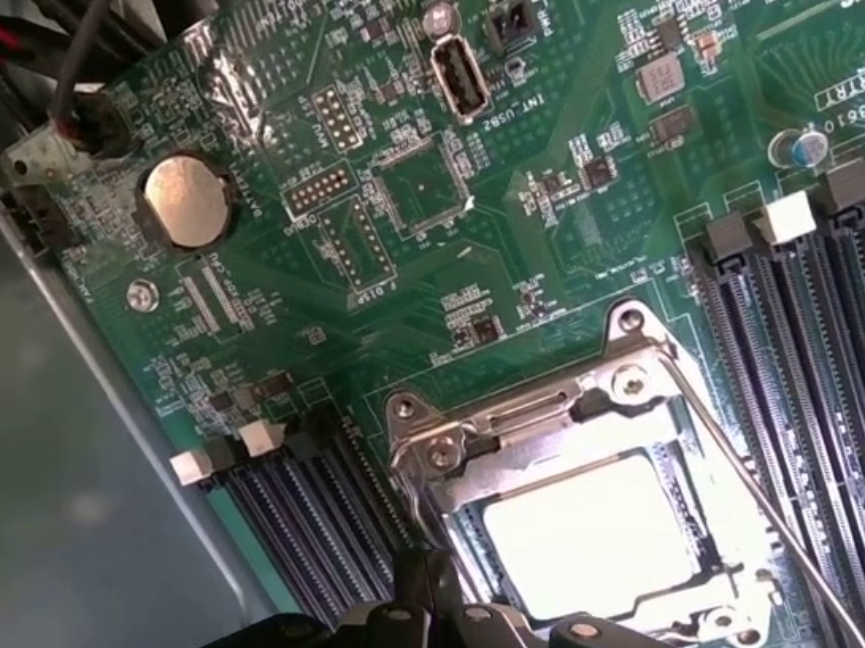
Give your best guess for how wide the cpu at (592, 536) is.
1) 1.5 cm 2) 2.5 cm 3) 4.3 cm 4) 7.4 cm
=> 3
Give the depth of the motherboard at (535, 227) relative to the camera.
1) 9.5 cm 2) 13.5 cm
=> 2
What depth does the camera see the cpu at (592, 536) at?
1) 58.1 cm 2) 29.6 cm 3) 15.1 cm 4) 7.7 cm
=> 3
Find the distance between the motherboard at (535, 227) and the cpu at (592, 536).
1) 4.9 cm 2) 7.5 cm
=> 2
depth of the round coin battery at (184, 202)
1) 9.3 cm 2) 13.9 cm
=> 2
